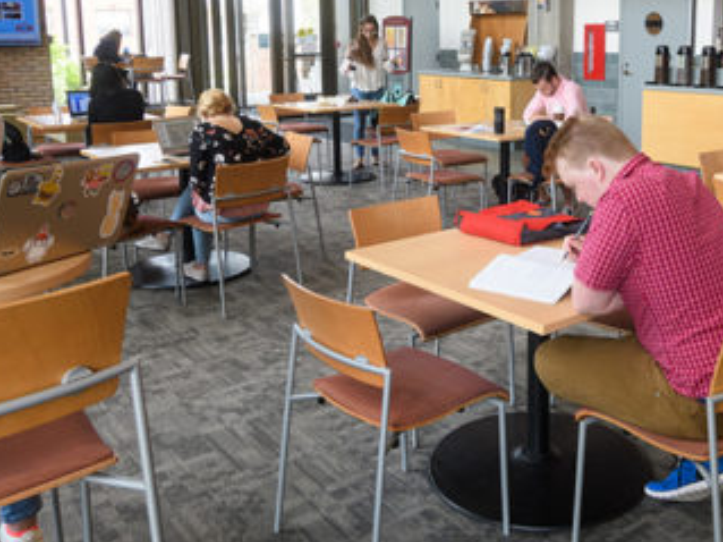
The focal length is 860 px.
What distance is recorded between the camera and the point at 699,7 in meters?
8.84

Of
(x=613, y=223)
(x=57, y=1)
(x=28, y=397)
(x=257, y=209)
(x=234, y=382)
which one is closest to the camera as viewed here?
(x=28, y=397)

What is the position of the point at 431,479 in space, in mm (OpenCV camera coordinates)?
(252, 715, 3041)

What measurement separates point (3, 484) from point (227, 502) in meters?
1.24

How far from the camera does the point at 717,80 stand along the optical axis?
774 cm

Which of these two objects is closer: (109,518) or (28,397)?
(28,397)

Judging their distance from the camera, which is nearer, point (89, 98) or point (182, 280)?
point (182, 280)

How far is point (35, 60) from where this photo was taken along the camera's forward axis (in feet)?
38.2

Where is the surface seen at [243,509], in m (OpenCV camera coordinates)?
(-0.37, 0.76, 2.96)

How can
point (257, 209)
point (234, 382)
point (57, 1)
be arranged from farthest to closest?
1. point (57, 1)
2. point (257, 209)
3. point (234, 382)

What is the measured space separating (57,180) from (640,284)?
58.0 inches

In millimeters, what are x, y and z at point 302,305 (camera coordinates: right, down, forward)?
(-151, 88, 2392)

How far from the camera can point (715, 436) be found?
2.04m

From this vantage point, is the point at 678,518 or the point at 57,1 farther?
the point at 57,1

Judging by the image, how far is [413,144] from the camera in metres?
6.28

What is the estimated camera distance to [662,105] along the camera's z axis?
817cm

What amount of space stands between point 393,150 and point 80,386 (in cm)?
872

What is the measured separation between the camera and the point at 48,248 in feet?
7.61

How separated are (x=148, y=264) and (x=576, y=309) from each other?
13.5 ft

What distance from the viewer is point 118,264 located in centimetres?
598

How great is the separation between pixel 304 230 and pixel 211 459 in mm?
3629

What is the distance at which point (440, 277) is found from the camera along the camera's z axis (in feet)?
8.48

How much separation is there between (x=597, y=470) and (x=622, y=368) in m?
0.75
